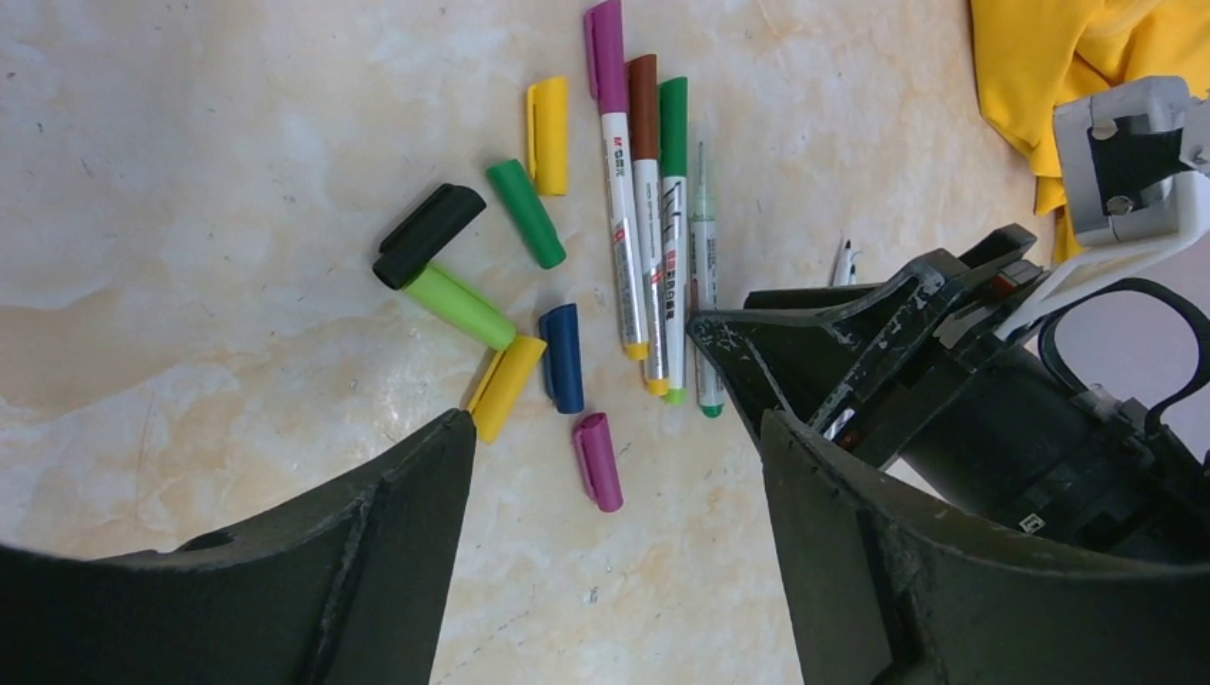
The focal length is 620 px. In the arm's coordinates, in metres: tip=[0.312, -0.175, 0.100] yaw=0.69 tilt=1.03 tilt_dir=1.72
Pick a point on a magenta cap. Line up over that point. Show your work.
Magenta cap: at (590, 434)
Going straight down, the gripper lands at: (451, 389)
Gap right in the picture ≈ 0.056 m
Gap up in the picture ≈ -0.022 m
Picture right, in the arm's axes = (cos(yaw), sin(yaw)) = (cos(0.69), sin(0.69)) = (0.771, 0.637)
Picture up, in the arm's axes = (-sin(yaw), cos(yaw)) = (-0.637, 0.771)
Move = gap right × picture right + gap up × picture up = 0.056 × (0.771, 0.637) + (-0.022) × (-0.637, 0.771) = (0.057, 0.019) m
Goal = tip + move = (0.312, -0.175) + (0.057, 0.019) = (0.369, -0.156) m
Distance to move = √(0.057² + 0.019²) = 0.060 m
Lined up before the move (within 0.02 m)? 0.060 ≥ 0.02, so no
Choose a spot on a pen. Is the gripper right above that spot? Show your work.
Pen: at (615, 107)
Going straight down, the gripper lands at: (451, 389)
Gap right in the picture ≈ 0.063 m
Gap up in the picture ≈ 0.106 m
Picture right, in the arm's axes = (cos(yaw), sin(yaw)) = (cos(0.69), sin(0.69)) = (0.771, 0.637)
Picture up, in the arm's axes = (-sin(yaw), cos(yaw)) = (-0.637, 0.771)
Move = gap right × picture right + gap up × picture up = 0.063 × (0.771, 0.637) + 0.106 × (-0.637, 0.771) = (-0.019, 0.122) m
Goal = tip + move = (0.312, -0.175) + (-0.019, 0.122) = (0.293, -0.053) m
Distance to move = √((-0.019)² + 0.122²) = 0.123 m
Lined up (within 0.02 m)? 0.123 ≥ 0.02, so no
